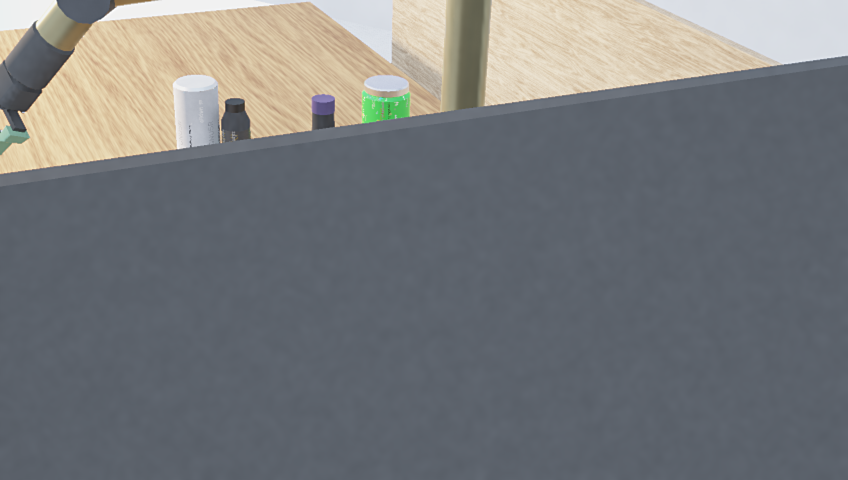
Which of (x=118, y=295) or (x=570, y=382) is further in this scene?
(x=570, y=382)

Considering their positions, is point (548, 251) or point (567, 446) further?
point (567, 446)

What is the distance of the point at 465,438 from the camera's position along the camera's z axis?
1.009 meters

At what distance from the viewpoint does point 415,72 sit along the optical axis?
3.032 m

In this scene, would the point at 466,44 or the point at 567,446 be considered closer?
the point at 567,446

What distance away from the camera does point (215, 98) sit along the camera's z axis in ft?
5.854

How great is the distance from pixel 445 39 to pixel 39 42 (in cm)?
41.3

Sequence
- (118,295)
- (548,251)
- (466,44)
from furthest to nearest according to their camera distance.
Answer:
(466,44), (548,251), (118,295)

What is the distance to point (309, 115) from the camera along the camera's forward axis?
2.283 metres

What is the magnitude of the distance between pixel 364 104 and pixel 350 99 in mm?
338

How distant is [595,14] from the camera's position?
223.8 centimetres

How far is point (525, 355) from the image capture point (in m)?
0.997

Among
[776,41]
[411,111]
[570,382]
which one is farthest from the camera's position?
[776,41]

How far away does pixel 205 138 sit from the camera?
179.5 cm

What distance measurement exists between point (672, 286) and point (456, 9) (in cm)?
33.8

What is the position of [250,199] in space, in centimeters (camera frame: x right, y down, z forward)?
(-12.0, -2.8, 82.0)

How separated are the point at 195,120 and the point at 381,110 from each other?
1.194 feet

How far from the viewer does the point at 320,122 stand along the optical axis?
1518 mm

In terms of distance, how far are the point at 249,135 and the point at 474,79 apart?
702 millimetres

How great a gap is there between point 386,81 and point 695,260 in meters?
1.091

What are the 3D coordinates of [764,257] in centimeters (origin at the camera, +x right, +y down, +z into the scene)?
(30.8, 1.6, 107.2)

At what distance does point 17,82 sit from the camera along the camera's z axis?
4.031 feet

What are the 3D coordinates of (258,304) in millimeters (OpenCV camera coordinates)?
(-120, 47, 860)
